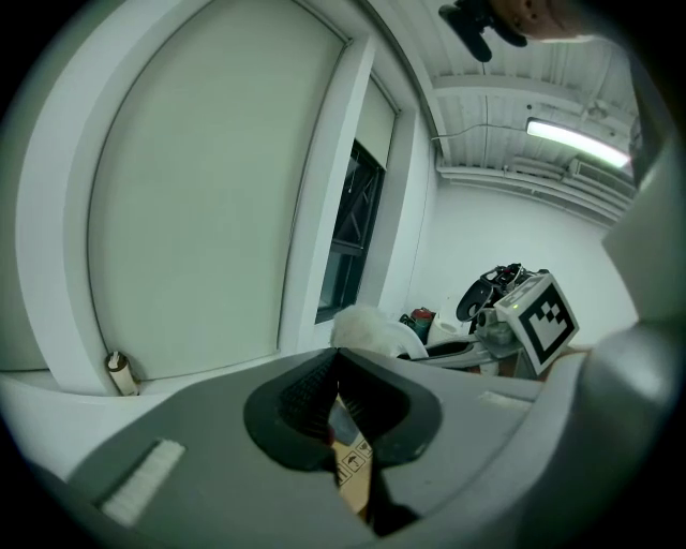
Pixel (393, 196) sits 1.31m from the camera.
Looking at pixel (455, 181) and pixel (277, 160), what sits nearer the lens is pixel (277, 160).
Measured from the camera, pixel (460, 188) is 2.11m away.
Straight-line distance, pixel (460, 188) to pixel (277, 160): 2.83m.
Pixel (248, 265) and pixel (393, 196) sit about 1.26m from each other.
As for pixel (248, 265) and pixel (207, 188), the farther away is pixel (248, 265).
In camera coordinates, pixel (203, 252) has a depth of 0.48m.
